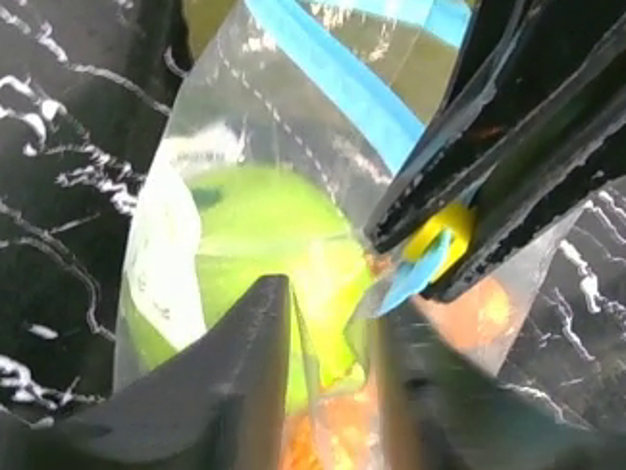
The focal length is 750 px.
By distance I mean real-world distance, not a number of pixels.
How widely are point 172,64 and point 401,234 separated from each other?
0.291 m

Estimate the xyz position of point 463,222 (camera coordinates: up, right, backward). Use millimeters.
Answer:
(2, 25, -123)

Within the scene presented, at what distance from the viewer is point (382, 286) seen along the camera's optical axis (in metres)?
0.130

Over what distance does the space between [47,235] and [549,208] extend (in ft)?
0.872

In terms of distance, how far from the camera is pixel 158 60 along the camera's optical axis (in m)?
0.389

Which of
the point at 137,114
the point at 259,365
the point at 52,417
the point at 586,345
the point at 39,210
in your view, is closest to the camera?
the point at 259,365

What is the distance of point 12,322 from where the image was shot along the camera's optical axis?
31.3cm

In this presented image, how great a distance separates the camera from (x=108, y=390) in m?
0.315

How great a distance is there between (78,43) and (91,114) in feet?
0.137

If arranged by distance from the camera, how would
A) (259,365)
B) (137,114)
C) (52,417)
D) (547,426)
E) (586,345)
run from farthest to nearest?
(586,345), (137,114), (52,417), (259,365), (547,426)

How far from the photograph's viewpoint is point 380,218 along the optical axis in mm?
129

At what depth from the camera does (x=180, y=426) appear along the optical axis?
8.1 centimetres

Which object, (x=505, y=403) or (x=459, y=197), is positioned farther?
(x=459, y=197)

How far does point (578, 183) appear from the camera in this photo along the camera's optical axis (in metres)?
0.110

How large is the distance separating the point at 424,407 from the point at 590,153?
45 millimetres

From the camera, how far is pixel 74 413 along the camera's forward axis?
0.307 meters

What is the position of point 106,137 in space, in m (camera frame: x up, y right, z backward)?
(0.047, -0.098, -0.361)

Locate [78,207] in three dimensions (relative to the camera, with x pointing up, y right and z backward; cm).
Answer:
(1.3, -10.6, -34.2)

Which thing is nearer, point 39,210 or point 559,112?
point 559,112

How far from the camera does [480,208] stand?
122 millimetres

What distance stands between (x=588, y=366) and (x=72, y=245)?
27.4 cm

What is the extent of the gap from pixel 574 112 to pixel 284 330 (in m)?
0.061
